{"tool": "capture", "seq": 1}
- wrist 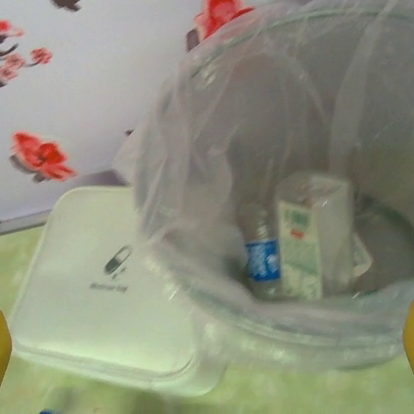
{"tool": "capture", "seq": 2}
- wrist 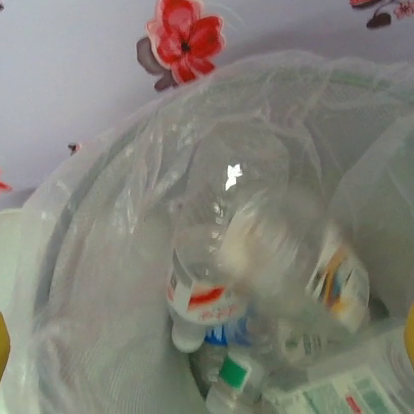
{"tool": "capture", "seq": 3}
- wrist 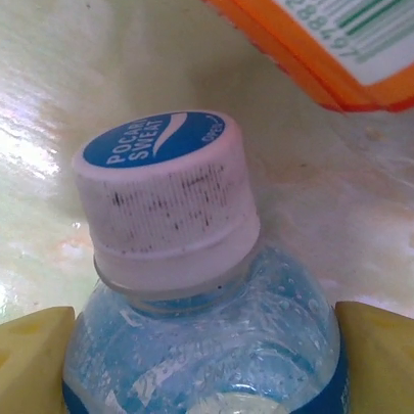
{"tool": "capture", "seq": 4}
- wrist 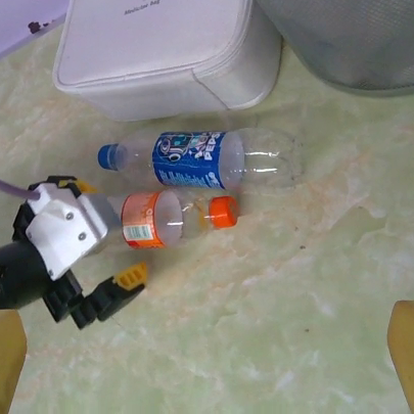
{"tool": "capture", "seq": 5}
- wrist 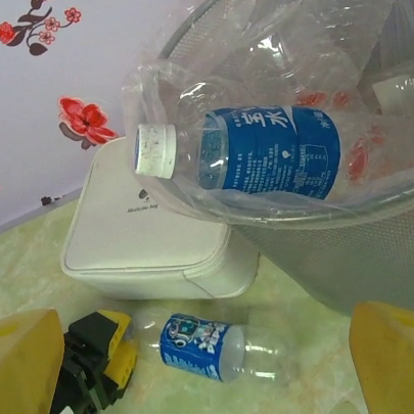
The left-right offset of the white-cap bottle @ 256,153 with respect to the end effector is 3 cm right.
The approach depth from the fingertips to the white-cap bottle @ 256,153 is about 13 cm.
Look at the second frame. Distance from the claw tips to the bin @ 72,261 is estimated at 14 cm.
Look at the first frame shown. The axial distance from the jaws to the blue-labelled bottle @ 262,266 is 28 cm.
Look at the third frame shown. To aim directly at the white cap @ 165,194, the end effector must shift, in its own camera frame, up.
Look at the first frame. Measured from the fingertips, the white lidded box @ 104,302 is 39 cm away.
